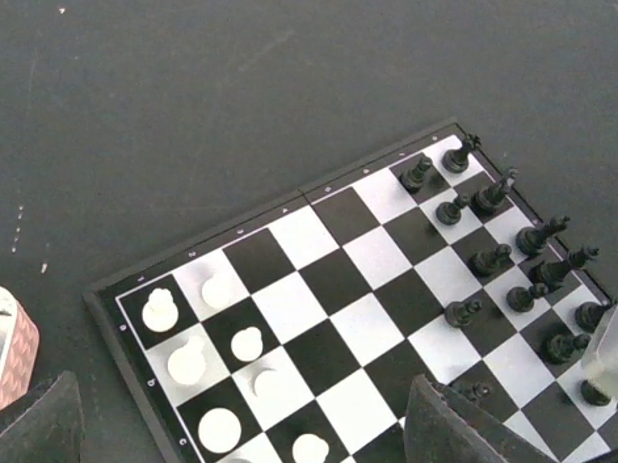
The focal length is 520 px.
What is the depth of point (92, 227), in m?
0.301
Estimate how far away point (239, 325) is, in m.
0.272
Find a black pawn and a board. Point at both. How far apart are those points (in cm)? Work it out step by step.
Black pawn: at (532, 238), depth: about 31.6 cm
Board: at (344, 270), depth: about 29.7 cm
Offset across the image: about 12.2 cm
Depth offset = 31.6 - 29.7 = 1.9 cm
Total distance = sqrt(offset across the image^2 + depth offset^2) = sqrt(12.2^2 + 1.9^2) = 12.3 cm
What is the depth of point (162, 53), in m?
0.373
